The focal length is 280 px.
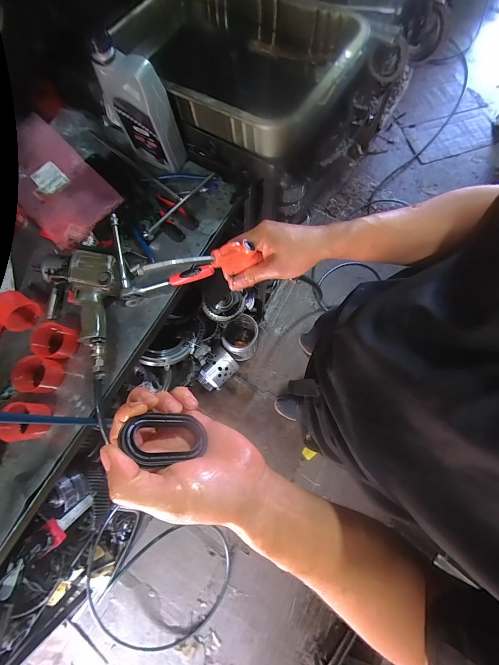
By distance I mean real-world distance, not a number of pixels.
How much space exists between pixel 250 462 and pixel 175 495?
69 mm

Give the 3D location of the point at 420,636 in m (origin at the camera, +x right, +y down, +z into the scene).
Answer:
(0.147, 0.262, 0.243)

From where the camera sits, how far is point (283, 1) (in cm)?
62.8

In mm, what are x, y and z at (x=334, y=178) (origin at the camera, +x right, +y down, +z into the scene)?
(468, -845, 1555)

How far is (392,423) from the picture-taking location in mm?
257

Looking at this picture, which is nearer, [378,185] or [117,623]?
[117,623]

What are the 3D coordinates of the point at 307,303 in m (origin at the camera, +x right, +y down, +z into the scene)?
(0.284, -0.142, 1.390)

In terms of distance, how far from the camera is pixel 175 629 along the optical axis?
3.579ft

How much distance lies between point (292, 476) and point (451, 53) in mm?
2390

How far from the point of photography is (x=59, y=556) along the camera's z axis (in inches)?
31.83

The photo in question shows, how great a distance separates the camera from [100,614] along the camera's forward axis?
109.8 centimetres

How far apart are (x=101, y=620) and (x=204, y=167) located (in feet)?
5.347

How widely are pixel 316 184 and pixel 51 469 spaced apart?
113.7 cm

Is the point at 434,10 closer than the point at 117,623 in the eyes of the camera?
Yes

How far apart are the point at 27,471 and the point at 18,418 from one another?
0.753 ft

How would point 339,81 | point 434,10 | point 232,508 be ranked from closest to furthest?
point 232,508, point 339,81, point 434,10

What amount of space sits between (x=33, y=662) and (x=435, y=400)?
179.2 cm

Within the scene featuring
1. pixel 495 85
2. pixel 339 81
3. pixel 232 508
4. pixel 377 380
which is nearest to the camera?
pixel 232 508

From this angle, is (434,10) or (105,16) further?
(434,10)

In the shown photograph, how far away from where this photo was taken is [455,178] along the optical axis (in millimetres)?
1543

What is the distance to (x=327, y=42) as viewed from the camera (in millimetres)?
627

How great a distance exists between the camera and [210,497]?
19.2 cm

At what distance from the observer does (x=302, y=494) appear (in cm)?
25.8
